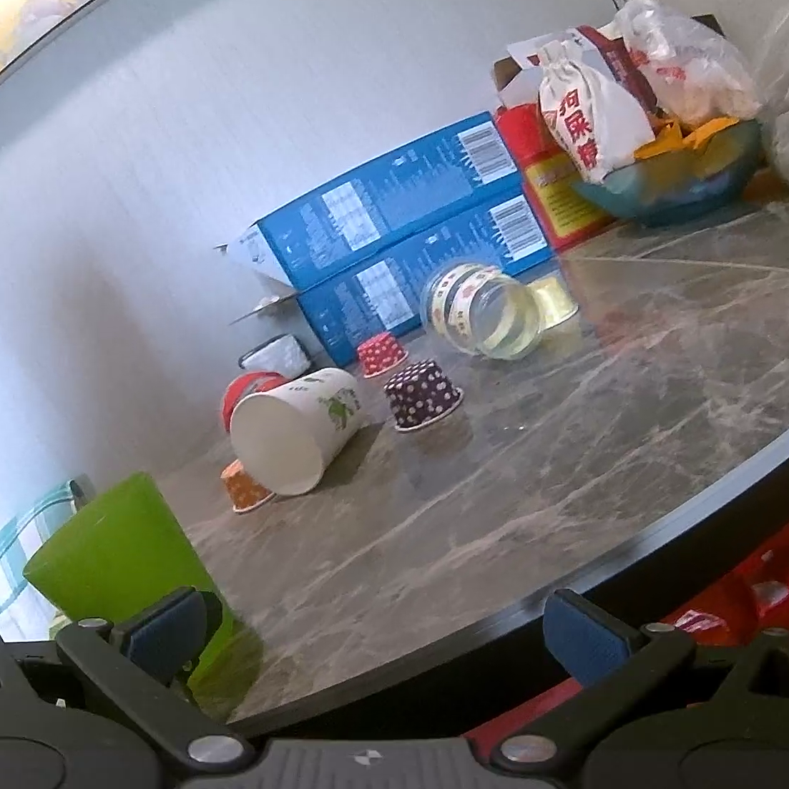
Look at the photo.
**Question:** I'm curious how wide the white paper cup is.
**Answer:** 8.9cm.

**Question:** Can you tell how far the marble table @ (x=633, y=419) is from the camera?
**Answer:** 20.9cm.

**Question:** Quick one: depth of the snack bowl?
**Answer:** 39.9cm.

